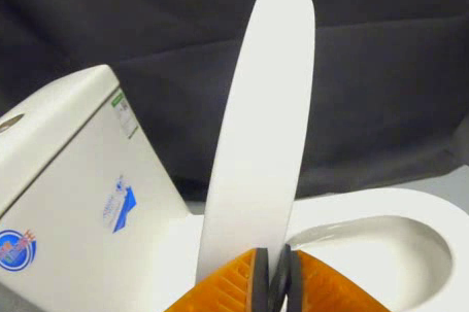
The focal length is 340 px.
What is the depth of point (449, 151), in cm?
113.1
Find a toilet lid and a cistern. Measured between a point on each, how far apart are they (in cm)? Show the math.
Toilet lid: pixel (261, 143), depth ≈ 14.1 cm
Cistern: pixel (45, 195), depth ≈ 24.9 cm
Offset across the image ≈ 21.5 cm
Depth offset = 24.9 - 14.1 = 10.8 cm
Total distance = √(offset across the image² + depth offset²) = √(21.5² + 10.8²) = 24.1 cm
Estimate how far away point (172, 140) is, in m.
0.906
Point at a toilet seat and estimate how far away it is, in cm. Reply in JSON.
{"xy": [449, 237], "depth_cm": 39.7}
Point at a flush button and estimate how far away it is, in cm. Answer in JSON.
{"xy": [6, 125], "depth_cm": 28.1}
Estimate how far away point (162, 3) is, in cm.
70.9
